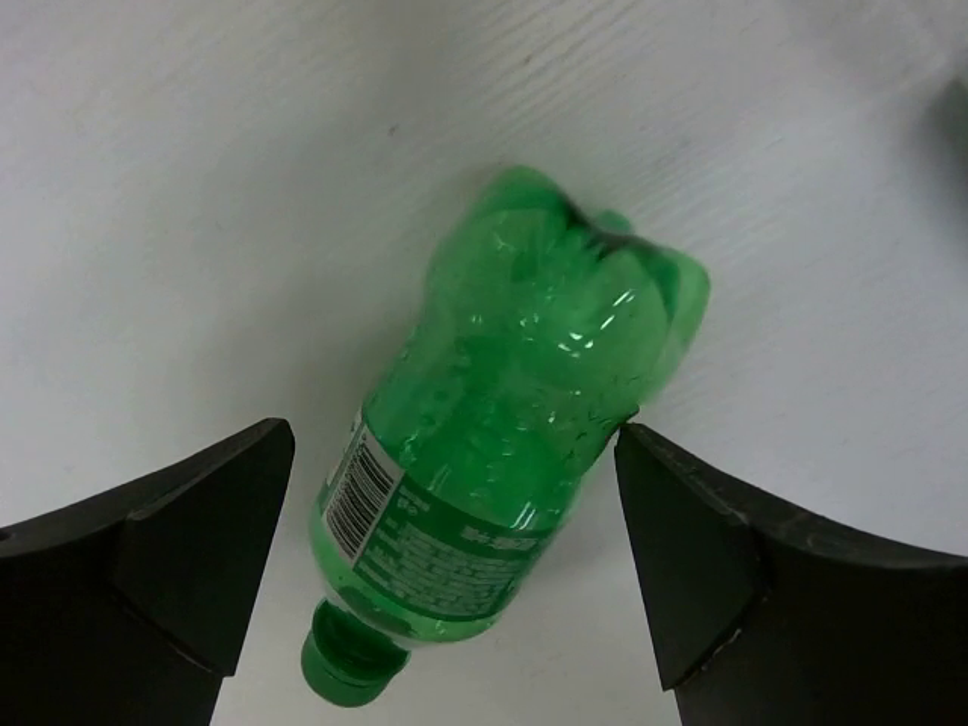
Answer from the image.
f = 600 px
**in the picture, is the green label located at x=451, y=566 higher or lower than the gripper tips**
The green label located at x=451, y=566 is lower in the picture.

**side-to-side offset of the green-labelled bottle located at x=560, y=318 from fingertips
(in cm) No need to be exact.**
2 cm to the right, more or less.

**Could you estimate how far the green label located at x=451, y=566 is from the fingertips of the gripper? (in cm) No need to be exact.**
Estimated at 3 cm.

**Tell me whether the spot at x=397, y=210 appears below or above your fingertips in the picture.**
In the picture, the spot at x=397, y=210 is above the fingertips.

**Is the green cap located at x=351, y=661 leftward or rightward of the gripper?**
Hmm, left.

